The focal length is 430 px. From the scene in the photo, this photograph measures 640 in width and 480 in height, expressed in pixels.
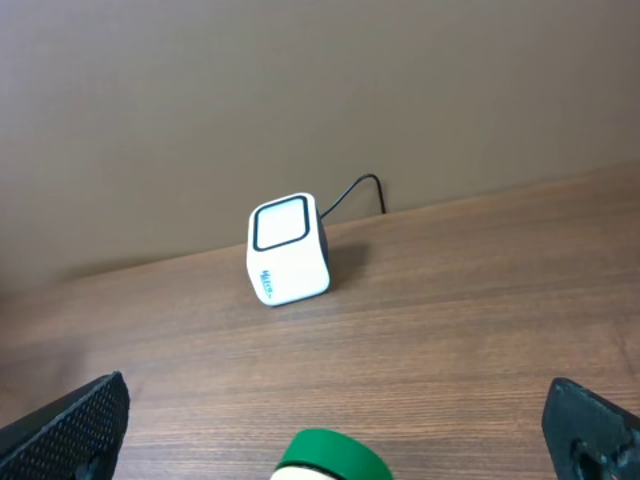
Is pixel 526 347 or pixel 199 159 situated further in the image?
pixel 199 159

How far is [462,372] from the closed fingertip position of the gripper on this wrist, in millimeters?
268

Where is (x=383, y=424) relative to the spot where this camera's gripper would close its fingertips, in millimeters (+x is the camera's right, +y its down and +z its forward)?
(43, 100, 219)

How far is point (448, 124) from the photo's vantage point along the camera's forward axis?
0.553m

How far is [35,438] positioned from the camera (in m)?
0.068

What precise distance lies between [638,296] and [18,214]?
96.8 centimetres

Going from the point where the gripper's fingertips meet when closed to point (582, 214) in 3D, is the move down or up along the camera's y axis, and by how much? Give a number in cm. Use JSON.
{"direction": "up", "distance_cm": 6.3}

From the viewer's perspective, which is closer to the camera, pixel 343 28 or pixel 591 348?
pixel 591 348

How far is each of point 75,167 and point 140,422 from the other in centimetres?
50.5

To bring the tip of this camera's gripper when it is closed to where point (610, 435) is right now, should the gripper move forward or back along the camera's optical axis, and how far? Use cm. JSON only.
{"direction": "back", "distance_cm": 2.4}

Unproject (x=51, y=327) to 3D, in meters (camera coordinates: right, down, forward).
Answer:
(-0.423, 0.138, 0.693)

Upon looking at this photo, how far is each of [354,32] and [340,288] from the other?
0.312m

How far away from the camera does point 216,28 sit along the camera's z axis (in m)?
0.567

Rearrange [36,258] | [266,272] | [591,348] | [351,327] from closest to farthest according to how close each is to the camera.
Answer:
[591,348] → [351,327] → [266,272] → [36,258]

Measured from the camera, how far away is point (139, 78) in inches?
24.81

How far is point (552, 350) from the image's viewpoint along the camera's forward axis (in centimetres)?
31.8

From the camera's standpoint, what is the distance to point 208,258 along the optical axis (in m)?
0.724

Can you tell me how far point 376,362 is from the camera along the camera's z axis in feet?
1.226

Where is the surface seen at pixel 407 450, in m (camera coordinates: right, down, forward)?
(0.059, 0.142, 0.289)

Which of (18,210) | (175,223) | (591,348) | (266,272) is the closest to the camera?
(591,348)

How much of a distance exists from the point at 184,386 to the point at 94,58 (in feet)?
1.612

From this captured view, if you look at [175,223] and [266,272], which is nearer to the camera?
[266,272]

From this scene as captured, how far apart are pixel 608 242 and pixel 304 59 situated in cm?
41.0

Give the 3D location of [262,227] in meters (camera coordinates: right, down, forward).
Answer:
(-0.071, -0.016, 0.538)

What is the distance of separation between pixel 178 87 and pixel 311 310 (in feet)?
1.246

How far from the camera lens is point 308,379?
1.263ft

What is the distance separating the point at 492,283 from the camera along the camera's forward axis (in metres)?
0.413
